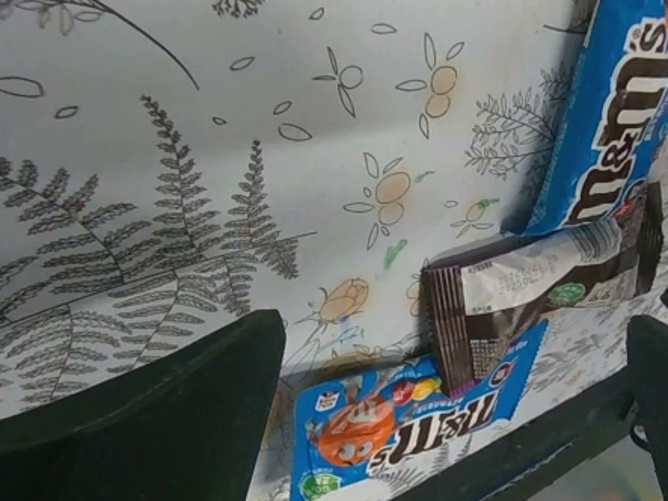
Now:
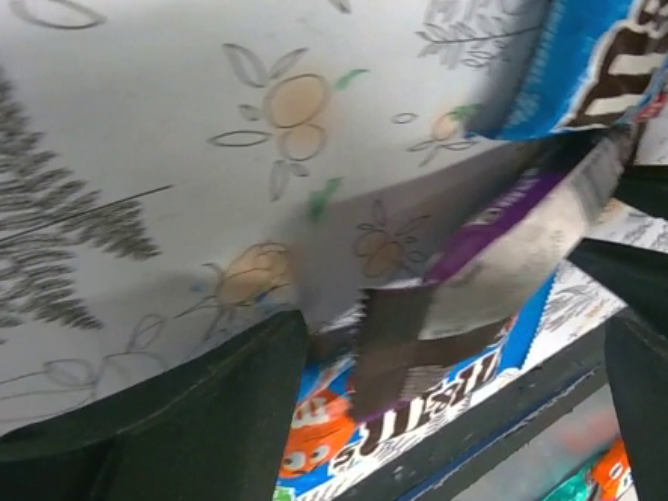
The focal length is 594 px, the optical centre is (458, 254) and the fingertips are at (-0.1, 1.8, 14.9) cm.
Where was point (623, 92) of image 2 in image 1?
[600, 203]
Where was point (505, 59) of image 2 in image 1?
[515, 171]
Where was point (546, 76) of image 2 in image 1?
[549, 195]
